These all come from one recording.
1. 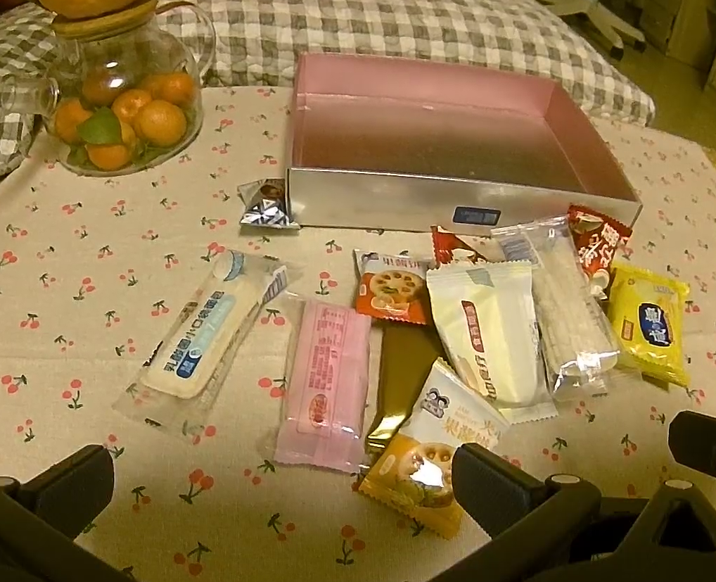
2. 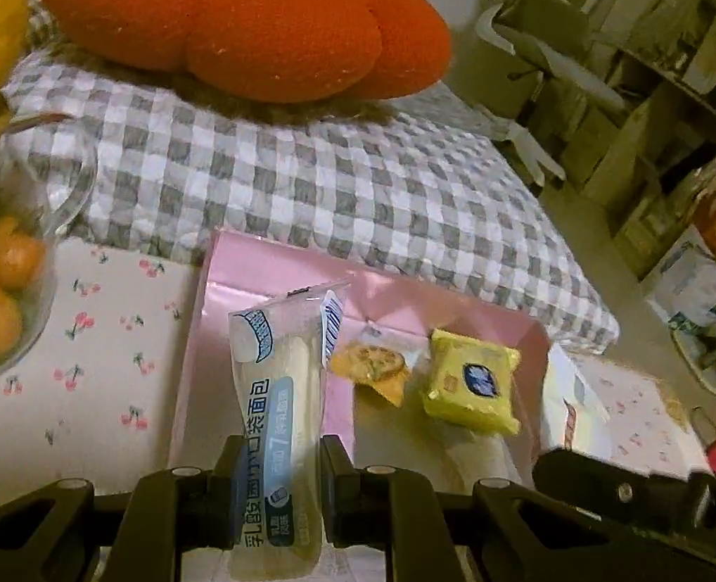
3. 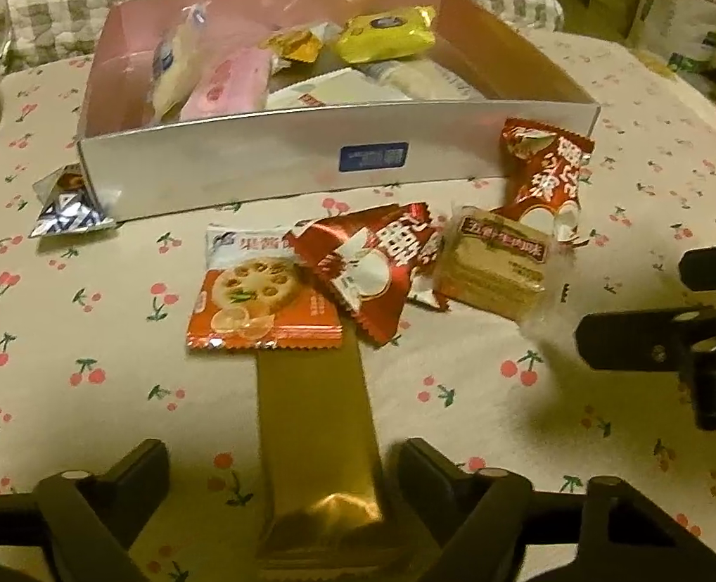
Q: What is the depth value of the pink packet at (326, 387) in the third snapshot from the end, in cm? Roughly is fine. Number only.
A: 24
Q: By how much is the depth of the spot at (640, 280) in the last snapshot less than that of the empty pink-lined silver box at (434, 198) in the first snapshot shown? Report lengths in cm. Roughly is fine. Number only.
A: 10
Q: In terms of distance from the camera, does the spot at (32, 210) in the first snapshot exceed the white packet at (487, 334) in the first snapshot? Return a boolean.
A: True
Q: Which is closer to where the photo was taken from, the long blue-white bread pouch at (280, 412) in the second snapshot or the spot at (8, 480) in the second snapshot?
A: long blue-white bread pouch at (280, 412) in the second snapshot
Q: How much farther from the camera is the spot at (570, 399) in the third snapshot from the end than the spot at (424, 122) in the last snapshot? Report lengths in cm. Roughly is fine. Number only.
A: 5
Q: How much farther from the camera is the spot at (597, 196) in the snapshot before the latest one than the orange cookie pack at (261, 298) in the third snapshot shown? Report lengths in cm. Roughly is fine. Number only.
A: 199
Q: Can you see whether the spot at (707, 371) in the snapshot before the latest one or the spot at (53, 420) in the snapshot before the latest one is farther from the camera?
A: spot at (707, 371) in the snapshot before the latest one
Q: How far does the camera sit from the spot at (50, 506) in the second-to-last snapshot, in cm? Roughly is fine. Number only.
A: 7
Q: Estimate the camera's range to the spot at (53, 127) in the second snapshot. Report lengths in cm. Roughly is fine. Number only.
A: 28
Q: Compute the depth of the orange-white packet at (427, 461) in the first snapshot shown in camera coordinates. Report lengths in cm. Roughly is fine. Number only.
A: 22
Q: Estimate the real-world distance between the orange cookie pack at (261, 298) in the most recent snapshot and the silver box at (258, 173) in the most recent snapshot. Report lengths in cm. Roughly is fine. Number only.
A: 7
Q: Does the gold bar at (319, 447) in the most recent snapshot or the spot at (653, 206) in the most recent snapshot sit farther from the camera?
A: spot at (653, 206) in the most recent snapshot
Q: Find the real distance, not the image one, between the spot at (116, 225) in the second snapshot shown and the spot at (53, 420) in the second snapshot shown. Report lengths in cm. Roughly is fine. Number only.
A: 14
